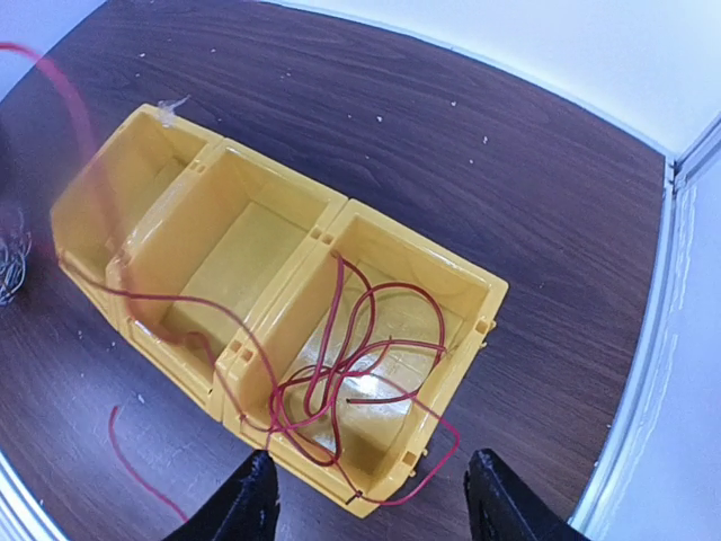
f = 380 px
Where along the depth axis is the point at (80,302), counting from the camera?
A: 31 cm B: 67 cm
A
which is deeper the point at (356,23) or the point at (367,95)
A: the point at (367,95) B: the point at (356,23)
B
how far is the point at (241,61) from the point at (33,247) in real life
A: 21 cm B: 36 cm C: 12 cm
B
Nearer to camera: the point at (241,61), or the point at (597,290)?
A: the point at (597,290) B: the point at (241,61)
A
